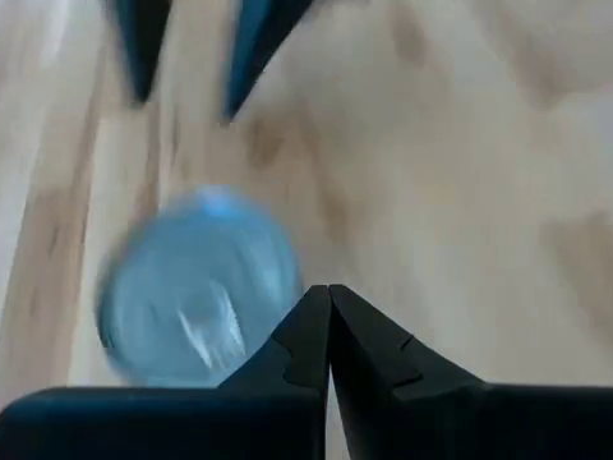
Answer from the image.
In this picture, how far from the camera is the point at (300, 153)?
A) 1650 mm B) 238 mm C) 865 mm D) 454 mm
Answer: B
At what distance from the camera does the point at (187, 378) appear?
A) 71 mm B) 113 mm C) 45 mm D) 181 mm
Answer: D
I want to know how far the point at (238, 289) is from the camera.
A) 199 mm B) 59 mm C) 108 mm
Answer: A
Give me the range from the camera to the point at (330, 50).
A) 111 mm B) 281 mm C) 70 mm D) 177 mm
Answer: B
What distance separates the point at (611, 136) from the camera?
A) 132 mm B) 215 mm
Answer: B
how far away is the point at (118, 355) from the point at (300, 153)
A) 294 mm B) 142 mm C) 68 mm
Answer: B
